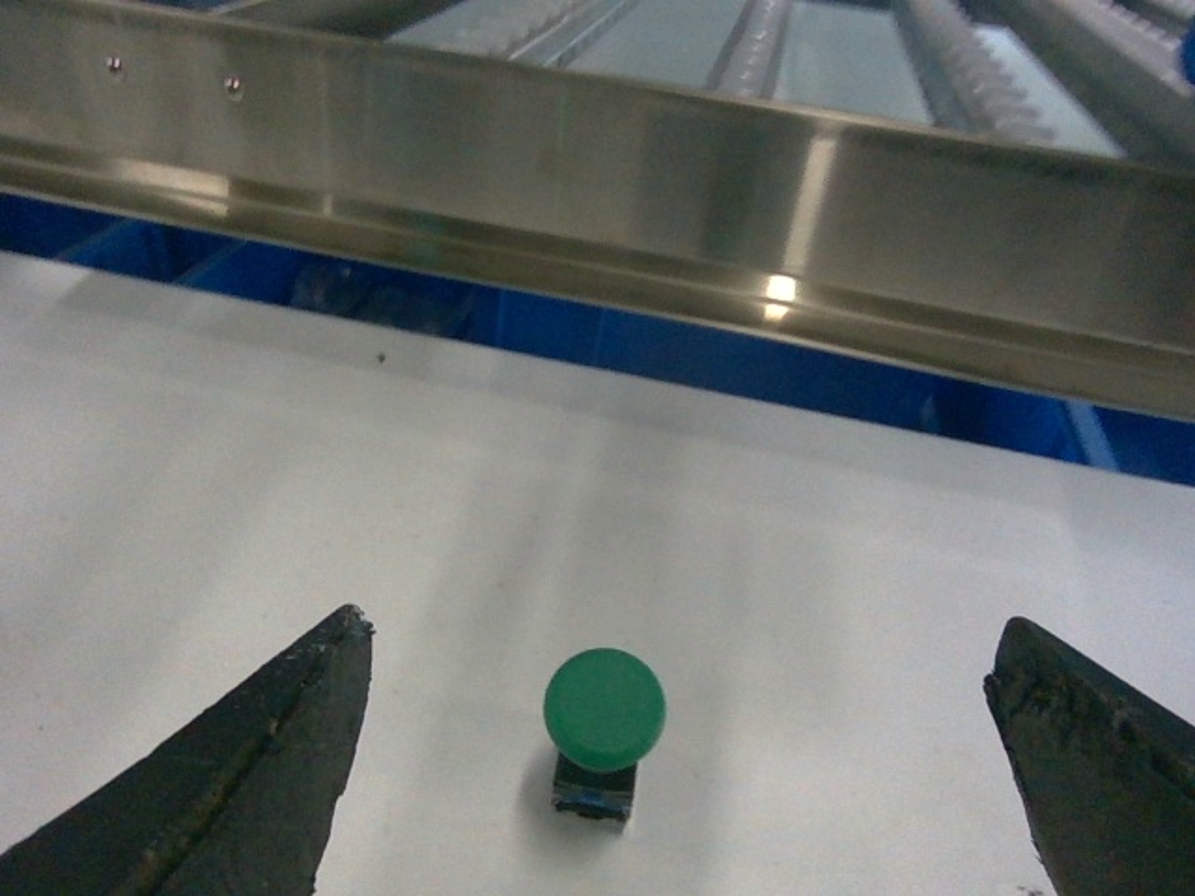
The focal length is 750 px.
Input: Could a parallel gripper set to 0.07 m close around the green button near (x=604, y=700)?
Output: yes
